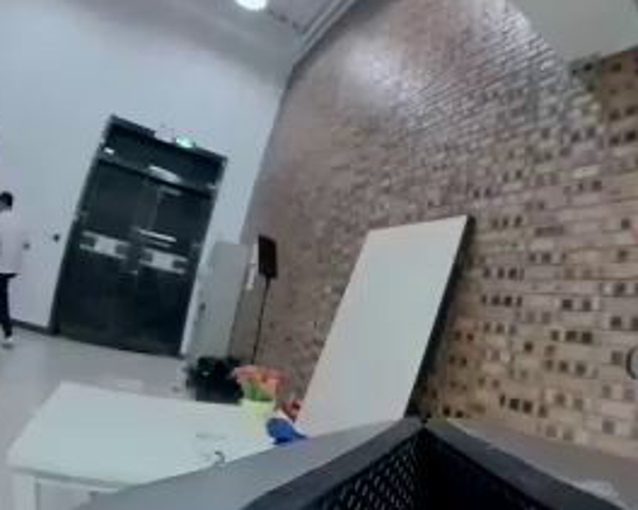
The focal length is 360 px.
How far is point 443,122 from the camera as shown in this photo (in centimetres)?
212.6

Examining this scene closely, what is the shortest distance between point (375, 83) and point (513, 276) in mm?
2488

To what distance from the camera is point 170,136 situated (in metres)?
5.765

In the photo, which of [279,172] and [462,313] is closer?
[462,313]

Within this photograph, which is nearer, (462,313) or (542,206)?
(542,206)

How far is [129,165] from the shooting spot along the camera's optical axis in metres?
5.543

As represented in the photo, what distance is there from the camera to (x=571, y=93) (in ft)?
4.295

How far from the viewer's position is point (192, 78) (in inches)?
231.66

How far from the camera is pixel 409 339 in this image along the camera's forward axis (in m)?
1.643

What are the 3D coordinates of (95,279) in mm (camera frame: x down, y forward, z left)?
(365, 5313, 3333)

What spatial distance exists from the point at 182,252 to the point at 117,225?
1.062 metres

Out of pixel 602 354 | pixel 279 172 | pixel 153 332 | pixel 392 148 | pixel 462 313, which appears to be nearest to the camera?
pixel 602 354

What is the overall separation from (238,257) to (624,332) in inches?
190.23

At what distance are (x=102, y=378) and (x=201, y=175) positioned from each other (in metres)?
3.445

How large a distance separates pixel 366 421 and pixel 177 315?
188.98 inches

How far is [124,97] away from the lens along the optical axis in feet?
17.794

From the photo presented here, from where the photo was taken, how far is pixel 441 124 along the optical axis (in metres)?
2.146

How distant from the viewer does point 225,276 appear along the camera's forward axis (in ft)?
16.996

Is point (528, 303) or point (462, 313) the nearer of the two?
point (528, 303)

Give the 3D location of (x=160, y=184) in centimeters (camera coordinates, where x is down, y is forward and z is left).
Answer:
(-107.4, 576.1, 251.9)

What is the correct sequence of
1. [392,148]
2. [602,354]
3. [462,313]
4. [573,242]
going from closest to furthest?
[602,354], [573,242], [462,313], [392,148]

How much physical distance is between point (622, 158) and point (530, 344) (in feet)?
2.745

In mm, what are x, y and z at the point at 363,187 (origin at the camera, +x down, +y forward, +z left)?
(-535, 2842, -341)
